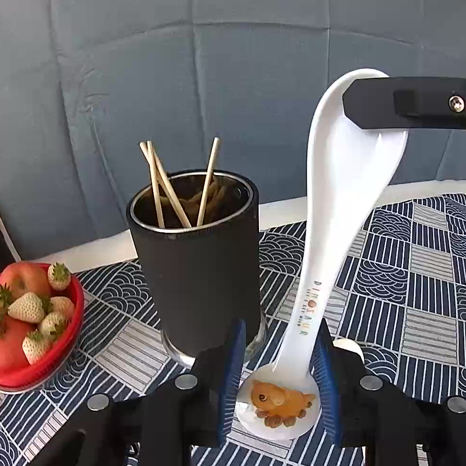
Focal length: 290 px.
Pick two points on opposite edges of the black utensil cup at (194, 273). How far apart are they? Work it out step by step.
Physical size: about 9.3 cm
Edge pixels: (148, 284), (258, 259)
Size in the image = sqrt((258 - 148)^2 + (284 - 259)^2) = 113 px
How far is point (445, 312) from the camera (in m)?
0.332
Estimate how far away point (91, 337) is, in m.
0.287
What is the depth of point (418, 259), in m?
0.417
